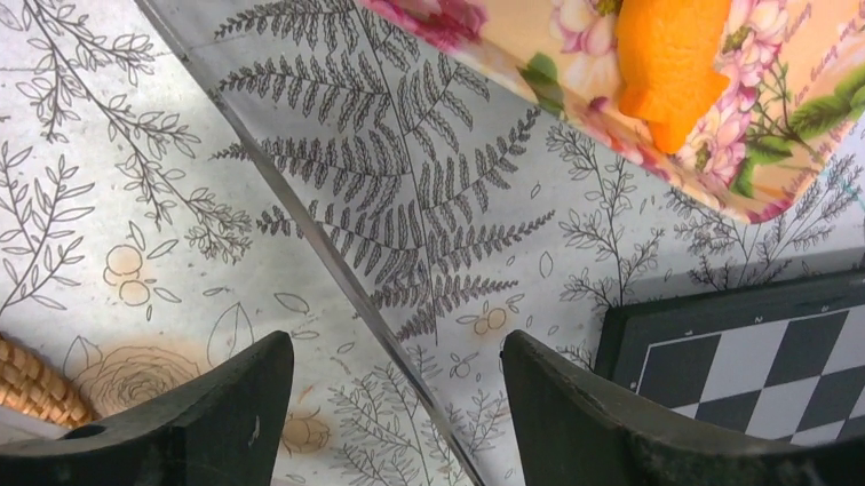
The remaining forward travel before the fingers are even with the chessboard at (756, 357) is 28 millimeters.
With respect to the fingers, the chessboard is located on the right.
